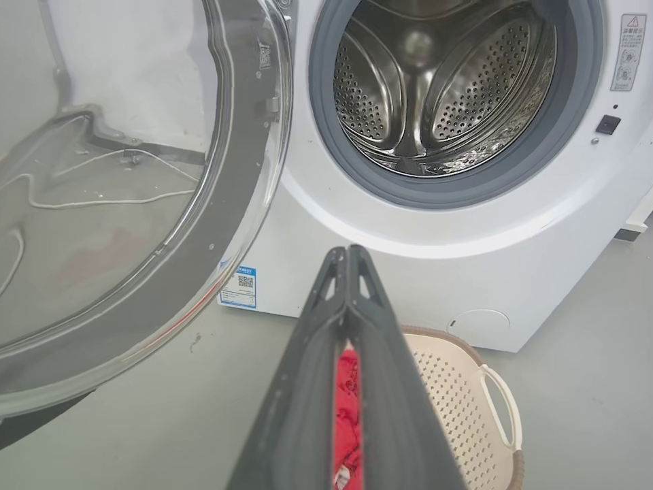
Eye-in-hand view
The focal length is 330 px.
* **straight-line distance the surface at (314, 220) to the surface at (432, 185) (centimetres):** 18.6
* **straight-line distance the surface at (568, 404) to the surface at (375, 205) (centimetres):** 56.6
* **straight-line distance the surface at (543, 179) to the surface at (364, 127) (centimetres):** 46.0
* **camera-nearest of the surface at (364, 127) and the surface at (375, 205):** surface at (375, 205)
